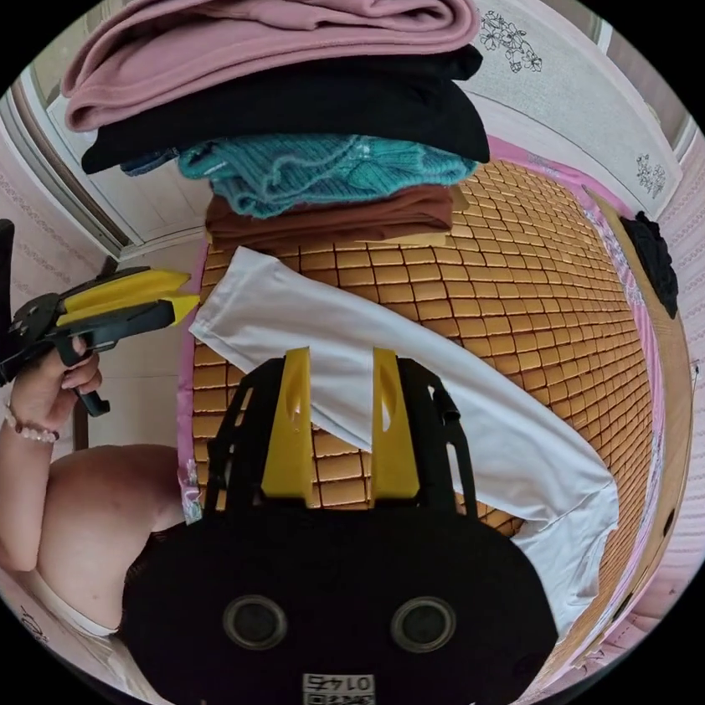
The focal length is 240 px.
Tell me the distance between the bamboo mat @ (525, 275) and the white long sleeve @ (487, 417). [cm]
My estimate is 20 cm.

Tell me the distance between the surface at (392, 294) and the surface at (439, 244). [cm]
My estimate is 9 cm.

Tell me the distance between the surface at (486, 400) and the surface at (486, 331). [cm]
My estimate is 7 cm.

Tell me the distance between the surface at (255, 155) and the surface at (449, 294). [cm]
My estimate is 21 cm.

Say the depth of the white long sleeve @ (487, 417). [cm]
I'd say 20 cm.

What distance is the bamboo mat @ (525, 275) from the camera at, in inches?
The camera is 10 in from the bamboo mat @ (525, 275).

